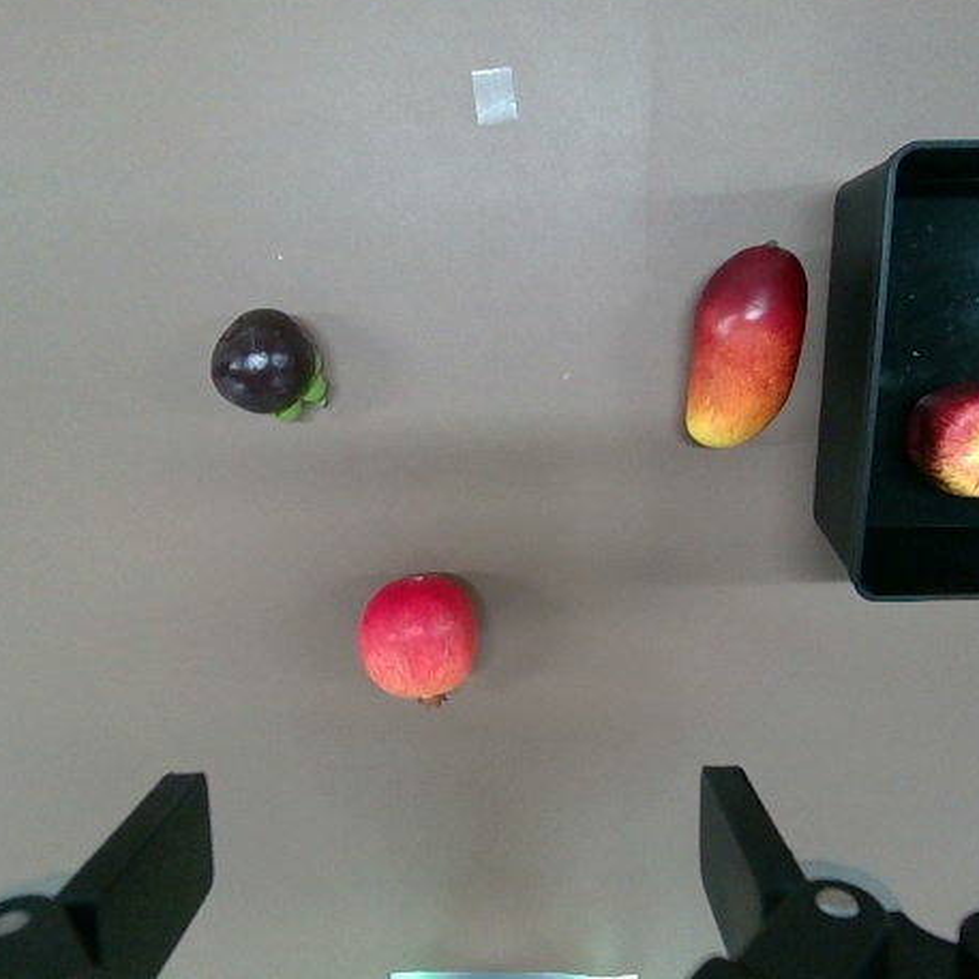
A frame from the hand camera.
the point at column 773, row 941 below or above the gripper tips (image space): below
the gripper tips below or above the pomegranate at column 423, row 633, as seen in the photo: below
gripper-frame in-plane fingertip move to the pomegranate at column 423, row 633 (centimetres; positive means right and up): [-4.5, -6.5]
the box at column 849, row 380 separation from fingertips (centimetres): 38.1
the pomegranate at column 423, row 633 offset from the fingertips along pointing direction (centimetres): 33.9
